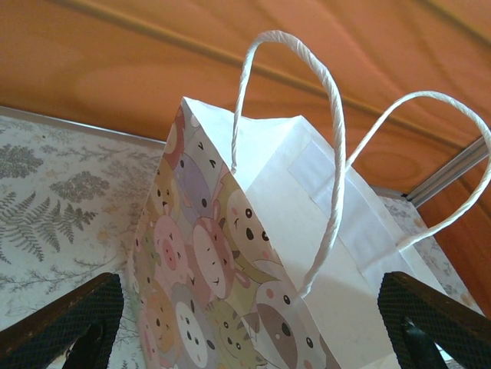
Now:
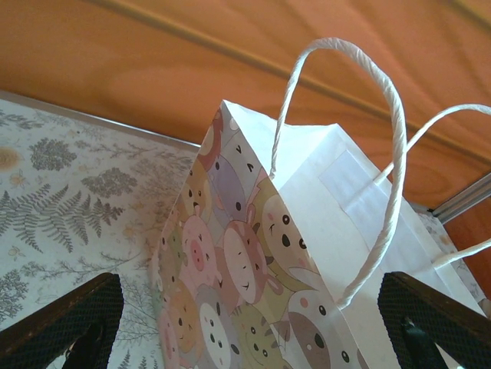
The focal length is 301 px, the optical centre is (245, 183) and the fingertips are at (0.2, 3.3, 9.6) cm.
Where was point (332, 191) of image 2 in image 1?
[301, 182]
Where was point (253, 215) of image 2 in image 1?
[218, 211]
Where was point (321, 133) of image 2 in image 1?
[286, 125]
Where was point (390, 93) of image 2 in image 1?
[328, 83]
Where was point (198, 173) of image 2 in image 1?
[165, 172]
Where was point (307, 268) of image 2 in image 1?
[270, 260]
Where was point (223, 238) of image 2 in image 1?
[192, 236]
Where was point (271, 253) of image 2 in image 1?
[237, 247]
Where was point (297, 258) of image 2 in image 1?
[261, 251]
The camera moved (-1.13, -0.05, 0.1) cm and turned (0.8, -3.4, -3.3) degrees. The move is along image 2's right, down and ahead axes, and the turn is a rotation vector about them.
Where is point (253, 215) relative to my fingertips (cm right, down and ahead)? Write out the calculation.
In image 1: (218, 211)
Lens distortion: small
Without the rotation = (218, 211) rotated by (-0.8, 3.4, 3.3) degrees = (234, 214)
Shift in x = 234 - 253 = -19 px
Pixels from centre = 234 - 245 = -11 px
Depth = (focal length * move right - pixels from centre * move ahead) / shift = (301 * (-1.13) - (-11) * 0.1) / (-19) = (-340.13 - (-1.1)) / (-19) = -339.03 / (-19) = 17.8 cm
Right of the camera = (x - centre x) * depth / focal length = (253 - 245) * 17.8 / 301 = 0.5 cm
Down from the camera = (y - centre y) * depth / focal length = (215 - 183) * 17.8 / 301 = 1.9 cm
From the fingertips = (right, down, depth) - fingertips = (0.5, 1.9, 17.8) - (0.2, 3.3, 9.6) = (0.3, -1.4, 8.2) cm
Between the fingers? no
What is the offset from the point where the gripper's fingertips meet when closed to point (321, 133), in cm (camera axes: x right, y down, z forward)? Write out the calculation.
In image 1: (286, 125)
Lens distortion: small
Without the rotation = (286, 125) rotated by (-0.8, 3.4, 3.3) degrees = (307, 132)
Shift in x = 307 - 321 = -14 px
Pixels from centre = 307 - 245 = 62 px
Depth = (focal length * move right - pixels from centre * move ahead) / shift = (301 * (-1.13) - 62 * 0.1) / (-14) = (-340.13 - 6.2) / (-14) = -346.33 / (-14) = 24.7 cm
Right of the camera = (x - centre x) * depth / focal length = (321 - 245) * 24.7 / 301 = 6.2 cm
Down from the camera = (y - centre y) * depth / focal length = (133 - 183) * 24.7 / 301 = -4.1 cm
From the fingertips = (right, down, depth) - fingertips = (6.2, -4.1, 24.7) - (0.2, 3.3, 9.6) = (6.0, -7.4, 15.1) cm
Between the fingers? no
